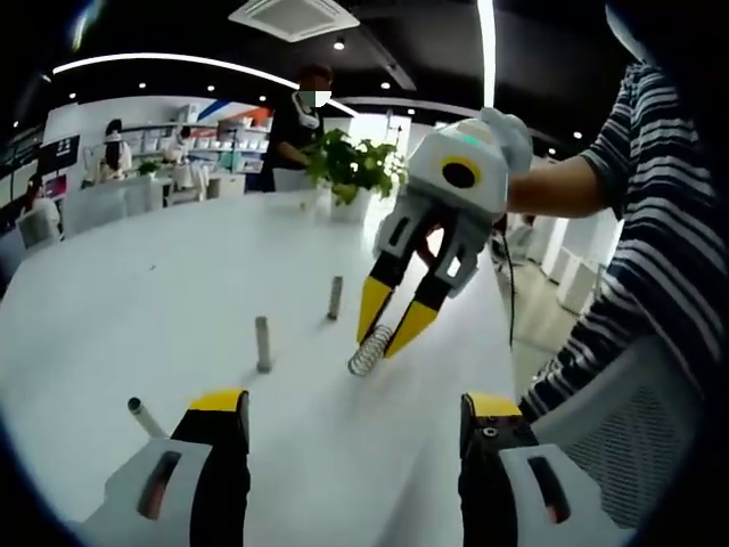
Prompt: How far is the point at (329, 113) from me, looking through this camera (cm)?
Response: Depth: 481.5 cm.

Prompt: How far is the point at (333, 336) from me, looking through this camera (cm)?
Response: Depth: 27.8 cm.

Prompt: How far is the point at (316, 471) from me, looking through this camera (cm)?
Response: Depth: 13.3 cm.

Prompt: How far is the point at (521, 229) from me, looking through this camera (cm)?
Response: Depth: 238.7 cm.

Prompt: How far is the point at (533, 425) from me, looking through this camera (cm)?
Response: Depth: 16.6 cm.

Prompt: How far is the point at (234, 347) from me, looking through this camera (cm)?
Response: Depth: 22.7 cm.

